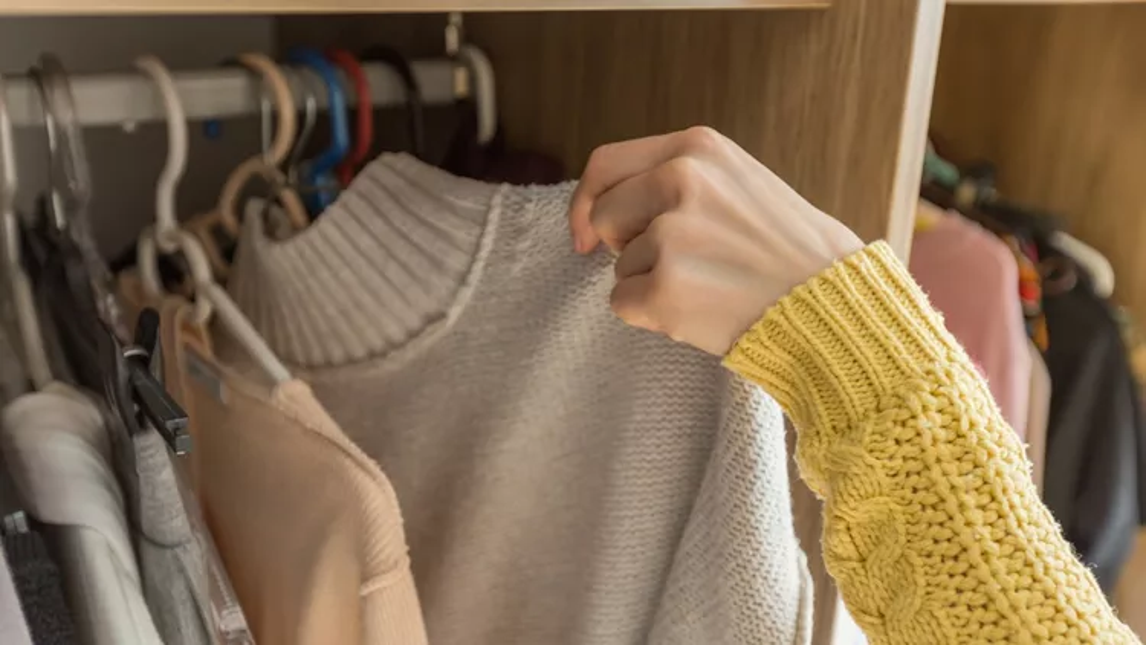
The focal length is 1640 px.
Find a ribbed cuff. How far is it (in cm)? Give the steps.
Position in the image: (847, 343)
Edge pixels: (746, 376), (932, 309)
Size in pixels = √((932 − 746)² + (376 − 309)²) = 198 px
Real size ≈ 10.0 cm
Distance = focal length × real size / size in pixels = 1640 × 10.0 / 198 = 82.8 cm
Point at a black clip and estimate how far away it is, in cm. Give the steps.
Position in the image: (153, 387)
Edge pixels: (139, 314), (174, 453)
Size in pixels = √((174 − 139)² + (453 − 314)²) = 143 px
Real size ≈ 7.7 cm
Distance = focal length × real size / size in pixels = 1640 × 7.7 / 143 = 88.3 cm
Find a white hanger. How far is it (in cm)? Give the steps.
Position in the image: (191, 243)
Edge pixels: (136, 60), (274, 381)
Size in pixels = √((274 − 136)² + (381 − 60)²) = 349 px
Real size ≈ 22.0 cm
Distance = focal length × real size / size in pixels = 1640 × 22.0 / 349 = 103.4 cm
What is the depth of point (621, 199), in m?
0.877
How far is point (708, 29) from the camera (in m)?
1.103
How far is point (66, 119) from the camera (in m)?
0.983
